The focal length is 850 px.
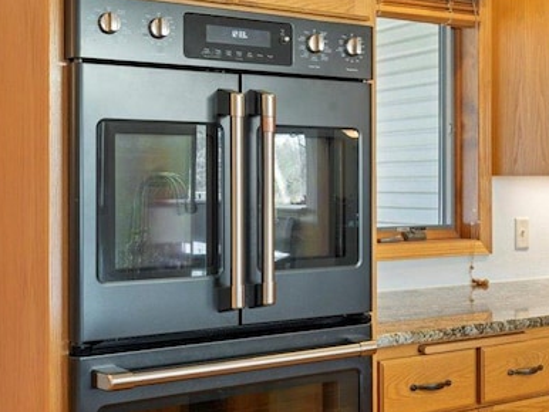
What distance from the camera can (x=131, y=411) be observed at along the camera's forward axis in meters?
1.64

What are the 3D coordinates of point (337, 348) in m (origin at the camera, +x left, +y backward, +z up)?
(-0.14, -1.89, -0.32)

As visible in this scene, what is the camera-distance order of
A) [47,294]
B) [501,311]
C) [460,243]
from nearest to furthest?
1. [47,294]
2. [501,311]
3. [460,243]

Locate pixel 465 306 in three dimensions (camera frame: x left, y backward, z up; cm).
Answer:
(-59, -268, -31)

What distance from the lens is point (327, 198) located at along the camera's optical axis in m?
1.91

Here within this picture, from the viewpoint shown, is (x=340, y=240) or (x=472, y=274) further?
(x=472, y=274)

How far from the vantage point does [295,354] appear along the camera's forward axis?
5.97 feet

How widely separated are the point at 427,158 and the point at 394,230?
12.4 inches

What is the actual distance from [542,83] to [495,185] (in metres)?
0.43

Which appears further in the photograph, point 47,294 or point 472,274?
point 472,274

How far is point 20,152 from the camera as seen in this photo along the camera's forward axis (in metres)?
1.70

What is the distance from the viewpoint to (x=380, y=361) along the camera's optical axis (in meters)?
2.14

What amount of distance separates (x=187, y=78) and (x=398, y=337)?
0.89 metres

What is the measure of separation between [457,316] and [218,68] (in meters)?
1.15

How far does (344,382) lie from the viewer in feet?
6.35

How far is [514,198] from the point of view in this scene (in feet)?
10.6

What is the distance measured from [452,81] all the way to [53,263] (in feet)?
6.36

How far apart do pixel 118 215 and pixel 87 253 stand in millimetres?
96

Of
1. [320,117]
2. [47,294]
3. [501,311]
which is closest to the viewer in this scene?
[47,294]

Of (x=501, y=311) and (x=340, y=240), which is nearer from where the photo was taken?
(x=340, y=240)

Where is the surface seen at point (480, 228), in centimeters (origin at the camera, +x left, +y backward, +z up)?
(-74, -309, -8)

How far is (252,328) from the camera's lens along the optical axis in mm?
1801

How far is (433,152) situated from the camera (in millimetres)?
3111
